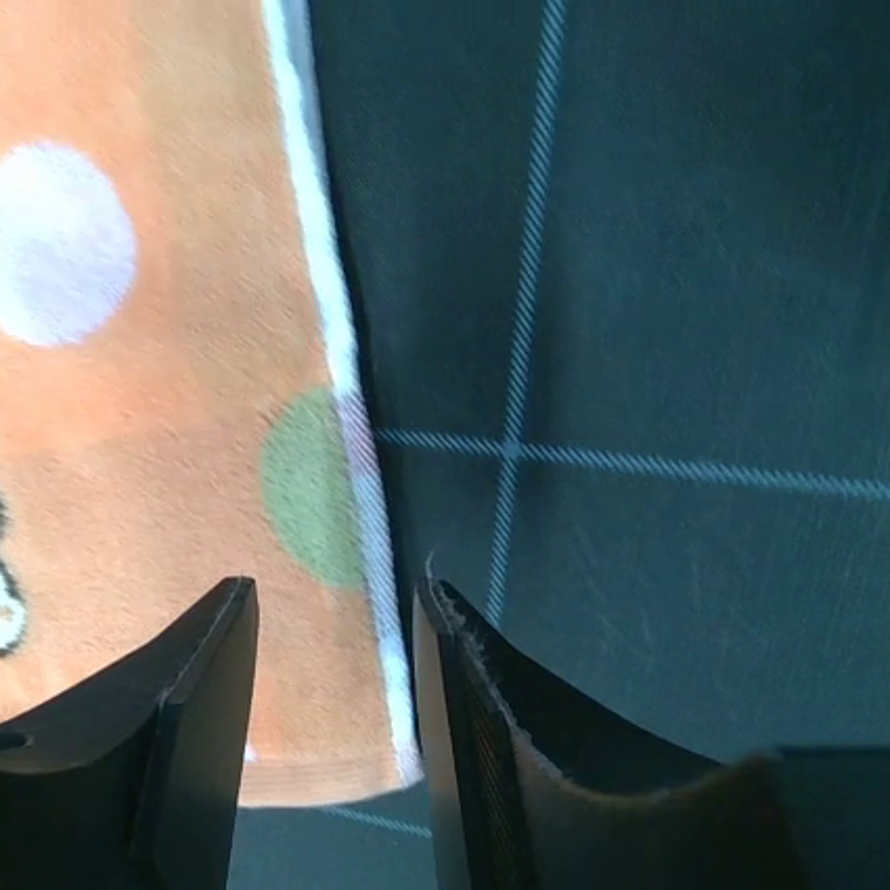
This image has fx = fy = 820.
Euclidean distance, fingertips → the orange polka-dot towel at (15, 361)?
about 0.107 metres
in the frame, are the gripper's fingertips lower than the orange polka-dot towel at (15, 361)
yes
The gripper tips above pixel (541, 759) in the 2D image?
yes
